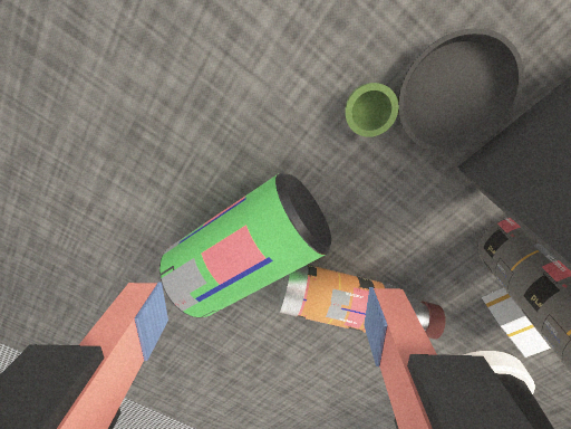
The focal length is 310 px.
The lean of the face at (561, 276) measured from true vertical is 0 deg.
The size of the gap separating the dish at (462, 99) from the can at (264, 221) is 8.0 cm.
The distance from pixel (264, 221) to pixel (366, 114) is 10.2 cm.
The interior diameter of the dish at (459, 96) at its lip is 6.7 cm.
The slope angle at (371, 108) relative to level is 0 deg.
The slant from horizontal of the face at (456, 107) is 0 deg.
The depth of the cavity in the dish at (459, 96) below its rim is 1.1 cm.
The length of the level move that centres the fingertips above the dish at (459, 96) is 13.2 cm.
